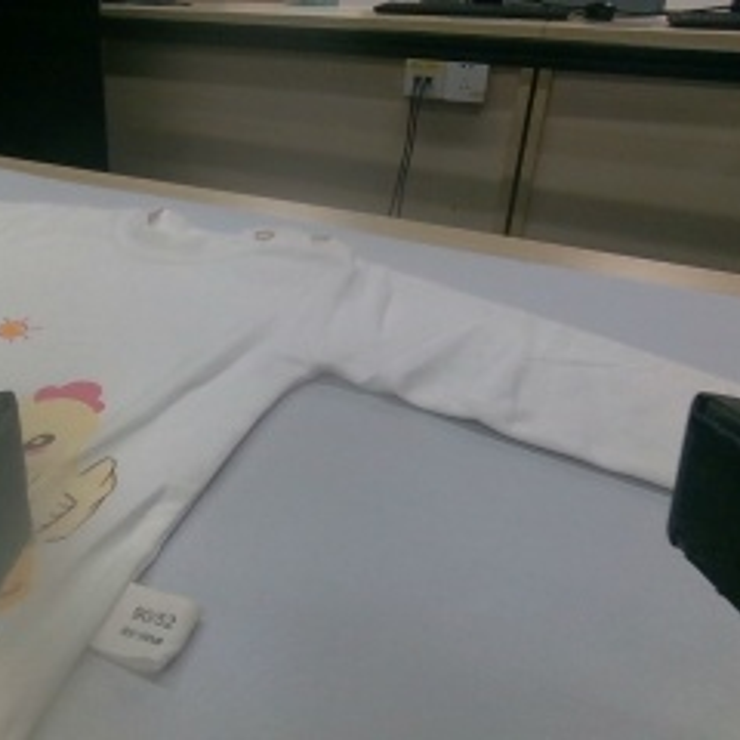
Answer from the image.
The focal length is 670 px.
The small label has a width of 0.022 m.
The z-distance from the camera to the small label is 0.181 m.
